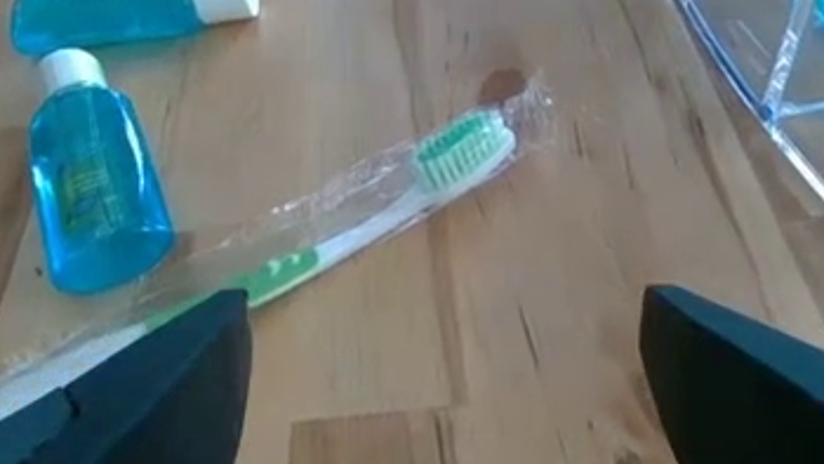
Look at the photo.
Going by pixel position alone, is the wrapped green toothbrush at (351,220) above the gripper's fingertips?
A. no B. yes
B
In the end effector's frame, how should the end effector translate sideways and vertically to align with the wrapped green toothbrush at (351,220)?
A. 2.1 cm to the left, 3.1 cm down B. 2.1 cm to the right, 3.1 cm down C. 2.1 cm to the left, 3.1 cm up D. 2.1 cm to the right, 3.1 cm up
A
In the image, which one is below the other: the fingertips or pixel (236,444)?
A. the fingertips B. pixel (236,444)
B
